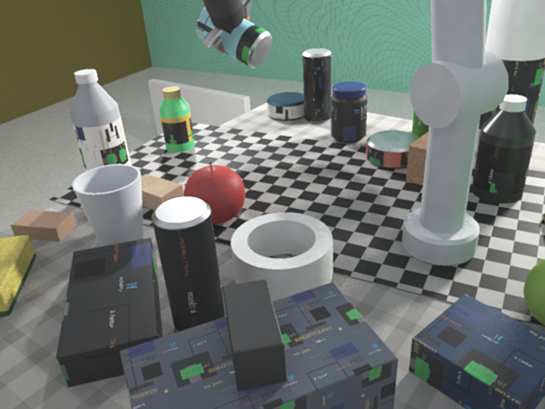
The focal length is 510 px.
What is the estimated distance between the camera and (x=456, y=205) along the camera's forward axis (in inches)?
21.78

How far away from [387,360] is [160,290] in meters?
0.317

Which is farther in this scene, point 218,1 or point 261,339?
point 218,1

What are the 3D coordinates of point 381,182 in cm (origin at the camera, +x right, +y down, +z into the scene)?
(16.4, -3.3, 75.8)

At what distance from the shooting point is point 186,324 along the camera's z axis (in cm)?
49.1

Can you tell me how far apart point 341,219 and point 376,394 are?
358 mm

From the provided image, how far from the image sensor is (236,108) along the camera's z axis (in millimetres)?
2684

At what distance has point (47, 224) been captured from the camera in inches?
26.37

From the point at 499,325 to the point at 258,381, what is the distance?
0.242 meters

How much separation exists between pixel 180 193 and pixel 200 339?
0.409 meters

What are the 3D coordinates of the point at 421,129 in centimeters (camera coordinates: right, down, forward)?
(25.7, -13.0, 87.0)

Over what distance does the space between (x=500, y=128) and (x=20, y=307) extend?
2.019ft

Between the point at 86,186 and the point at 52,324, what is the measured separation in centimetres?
18.8

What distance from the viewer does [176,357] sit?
337mm

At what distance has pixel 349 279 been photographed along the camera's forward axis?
1.862 ft

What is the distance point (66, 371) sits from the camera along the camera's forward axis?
0.447 meters

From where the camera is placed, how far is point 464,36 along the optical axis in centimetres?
47.0

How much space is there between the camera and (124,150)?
0.784m

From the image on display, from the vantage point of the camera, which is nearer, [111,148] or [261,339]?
[261,339]

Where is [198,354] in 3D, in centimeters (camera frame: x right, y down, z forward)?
(-4.9, 10.0, 33.8)
